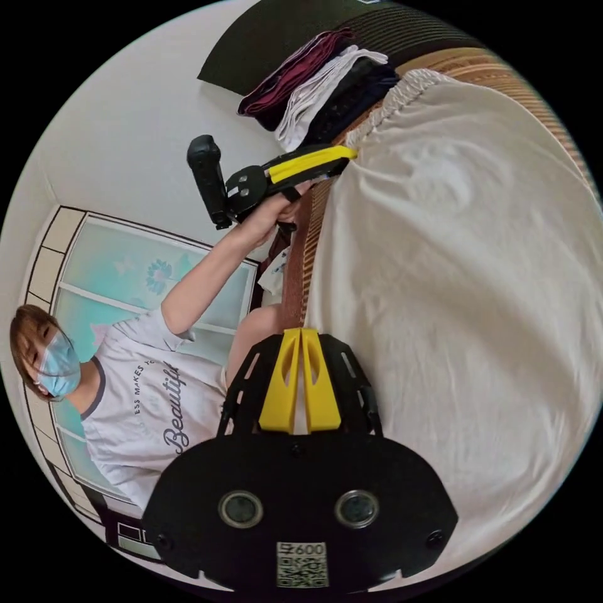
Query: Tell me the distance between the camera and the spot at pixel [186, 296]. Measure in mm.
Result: approximately 268 mm
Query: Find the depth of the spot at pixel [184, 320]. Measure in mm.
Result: approximately 285 mm
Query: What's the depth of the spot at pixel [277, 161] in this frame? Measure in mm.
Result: approximately 173 mm
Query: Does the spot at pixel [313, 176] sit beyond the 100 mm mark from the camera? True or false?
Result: true
